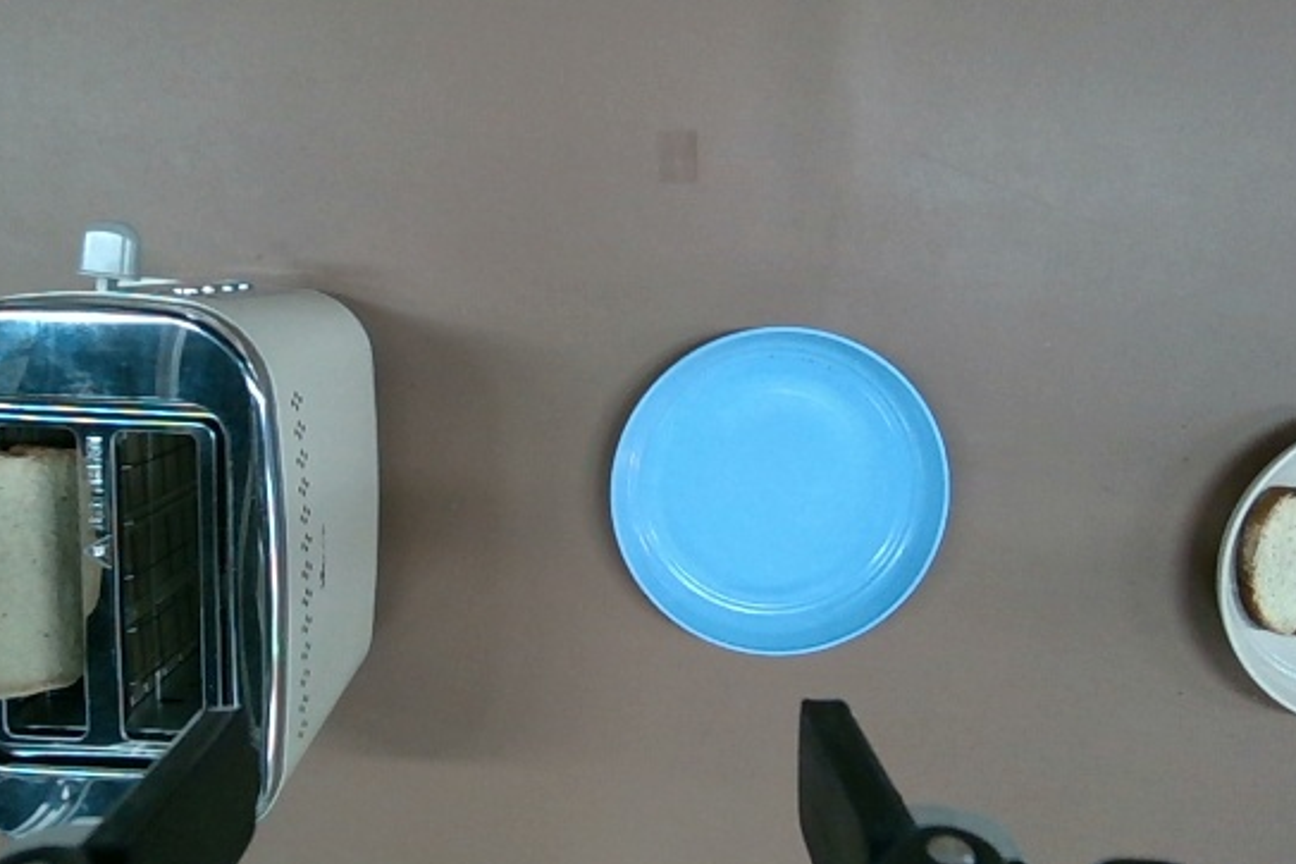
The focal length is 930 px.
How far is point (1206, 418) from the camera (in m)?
0.555
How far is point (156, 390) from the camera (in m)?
0.377
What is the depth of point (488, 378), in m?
0.562
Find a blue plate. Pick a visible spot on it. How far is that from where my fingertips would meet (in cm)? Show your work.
Where the fingertips would meet: pixel (531, 725), depth ≈ 16.4 cm
Blue plate: pixel (781, 461), depth ≈ 55.9 cm
Forward = object depth − fingertip depth = 55.9 − 16.4 = 39.5 cm
Right of the fingertips ≈ 12.6 cm
Down from the fingertips ≈ -1.0 cm
Distance = √(forward² + right² + down²) = √(39.5² + 12.6² + (-1.0)²) = 41.5 cm
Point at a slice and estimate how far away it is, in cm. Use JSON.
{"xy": [1294, 526], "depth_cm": 54.3}
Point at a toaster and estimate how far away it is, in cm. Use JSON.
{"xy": [213, 406], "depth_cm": 37.9}
